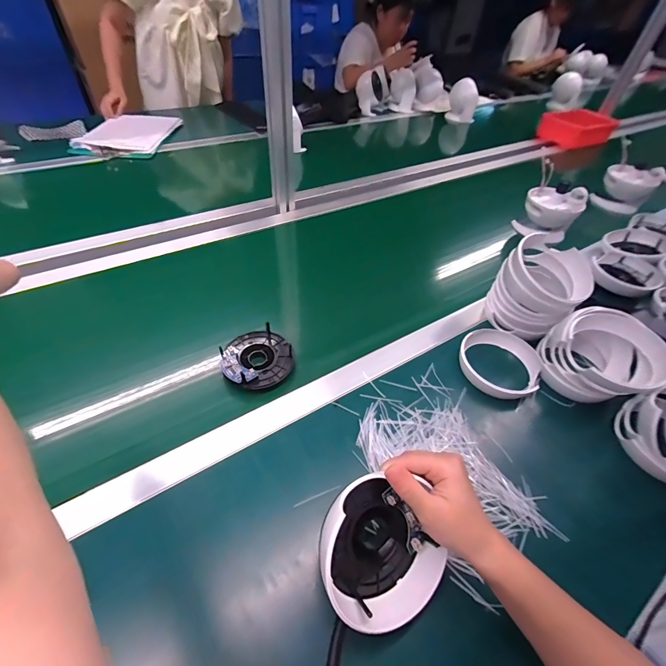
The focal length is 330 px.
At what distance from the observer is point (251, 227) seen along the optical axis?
2.750ft

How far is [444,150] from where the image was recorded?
4.933 ft

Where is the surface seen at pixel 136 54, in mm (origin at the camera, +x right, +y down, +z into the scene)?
(-719, -1019, 1222)

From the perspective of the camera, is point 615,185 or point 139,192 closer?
point 615,185

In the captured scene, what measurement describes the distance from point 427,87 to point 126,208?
1.326 m

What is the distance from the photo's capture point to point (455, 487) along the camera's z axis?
275 millimetres

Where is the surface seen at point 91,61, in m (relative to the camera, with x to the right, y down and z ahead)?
(-1.216, -1.366, 1.682)

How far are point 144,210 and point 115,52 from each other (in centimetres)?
51.2

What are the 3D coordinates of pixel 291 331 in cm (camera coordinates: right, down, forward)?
(-14.1, -0.6, 112.7)

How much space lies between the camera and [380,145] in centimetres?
155.6

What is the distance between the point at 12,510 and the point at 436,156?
1755 mm

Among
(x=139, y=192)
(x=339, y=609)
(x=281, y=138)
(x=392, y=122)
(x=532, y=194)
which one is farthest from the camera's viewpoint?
(x=392, y=122)

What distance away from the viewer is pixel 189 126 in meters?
1.328

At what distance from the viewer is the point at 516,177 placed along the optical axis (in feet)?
2.673

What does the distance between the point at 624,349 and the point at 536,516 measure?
28.5 cm

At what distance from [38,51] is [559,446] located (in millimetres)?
2917

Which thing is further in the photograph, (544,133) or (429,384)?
(544,133)

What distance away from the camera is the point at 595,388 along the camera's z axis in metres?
0.438

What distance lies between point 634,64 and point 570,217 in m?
1.086

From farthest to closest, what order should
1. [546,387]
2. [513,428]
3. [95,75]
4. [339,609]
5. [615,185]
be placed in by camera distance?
[95,75]
[615,185]
[546,387]
[513,428]
[339,609]

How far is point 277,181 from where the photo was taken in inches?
29.20

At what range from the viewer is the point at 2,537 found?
15.1 cm

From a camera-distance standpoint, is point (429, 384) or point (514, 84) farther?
point (514, 84)
